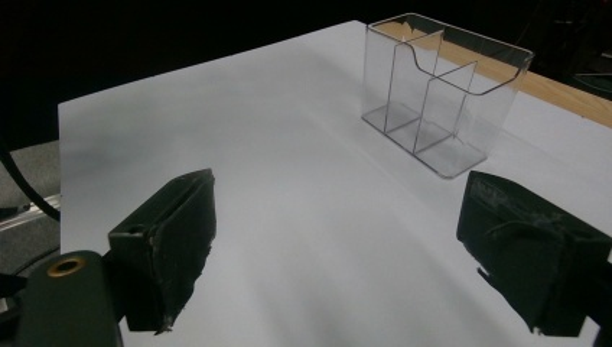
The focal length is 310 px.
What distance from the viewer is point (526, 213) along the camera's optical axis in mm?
68

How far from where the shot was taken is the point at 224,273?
0.228 m

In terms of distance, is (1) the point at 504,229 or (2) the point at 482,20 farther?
(2) the point at 482,20

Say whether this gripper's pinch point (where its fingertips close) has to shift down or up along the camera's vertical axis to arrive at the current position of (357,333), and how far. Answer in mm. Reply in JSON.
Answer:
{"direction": "down", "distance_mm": 92}

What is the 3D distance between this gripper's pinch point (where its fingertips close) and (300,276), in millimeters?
129

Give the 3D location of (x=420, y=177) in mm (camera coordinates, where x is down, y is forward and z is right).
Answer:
(4, 285, 105)

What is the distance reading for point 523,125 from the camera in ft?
1.086

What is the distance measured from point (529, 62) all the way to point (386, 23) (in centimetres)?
13.2

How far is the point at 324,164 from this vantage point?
12.07 inches

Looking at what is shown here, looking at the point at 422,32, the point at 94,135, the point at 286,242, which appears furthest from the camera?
the point at 94,135

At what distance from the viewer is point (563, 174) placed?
277mm

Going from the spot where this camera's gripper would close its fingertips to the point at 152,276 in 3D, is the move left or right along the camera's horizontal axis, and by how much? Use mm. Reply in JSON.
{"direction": "left", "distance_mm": 40}

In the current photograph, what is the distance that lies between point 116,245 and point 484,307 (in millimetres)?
217

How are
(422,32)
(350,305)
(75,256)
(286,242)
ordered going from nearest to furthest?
(75,256) < (350,305) < (286,242) < (422,32)

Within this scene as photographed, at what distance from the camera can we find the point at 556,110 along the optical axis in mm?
346

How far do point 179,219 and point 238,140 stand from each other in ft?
0.916

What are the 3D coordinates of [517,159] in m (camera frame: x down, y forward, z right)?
(-0.013, 0.293, 0.199)

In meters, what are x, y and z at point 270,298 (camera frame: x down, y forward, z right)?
(0.085, 0.213, -0.024)

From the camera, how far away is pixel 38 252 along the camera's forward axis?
3.454 feet

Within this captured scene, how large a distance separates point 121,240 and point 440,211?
0.244 meters

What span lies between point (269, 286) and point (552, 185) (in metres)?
0.252

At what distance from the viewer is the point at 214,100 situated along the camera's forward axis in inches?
16.09

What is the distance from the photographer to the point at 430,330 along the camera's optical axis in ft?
0.628

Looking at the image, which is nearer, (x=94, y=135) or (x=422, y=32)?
(x=422, y=32)

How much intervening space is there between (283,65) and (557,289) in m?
0.453

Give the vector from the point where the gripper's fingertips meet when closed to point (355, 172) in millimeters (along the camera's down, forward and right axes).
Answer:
(-7, 182, 38)

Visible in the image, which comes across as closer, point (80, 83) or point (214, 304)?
point (214, 304)
